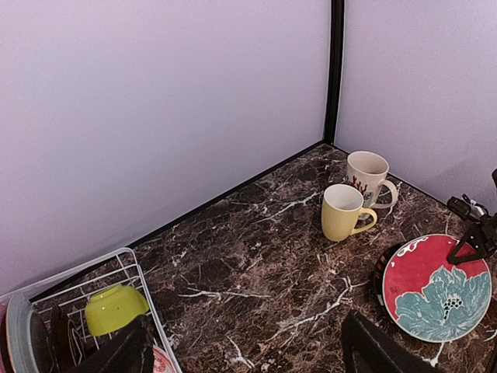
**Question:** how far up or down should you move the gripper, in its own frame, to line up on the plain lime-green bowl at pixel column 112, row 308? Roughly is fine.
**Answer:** down 8in

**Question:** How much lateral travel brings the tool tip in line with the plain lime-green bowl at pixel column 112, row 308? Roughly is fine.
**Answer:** left 7in

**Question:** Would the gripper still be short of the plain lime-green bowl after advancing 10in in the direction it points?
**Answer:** nope

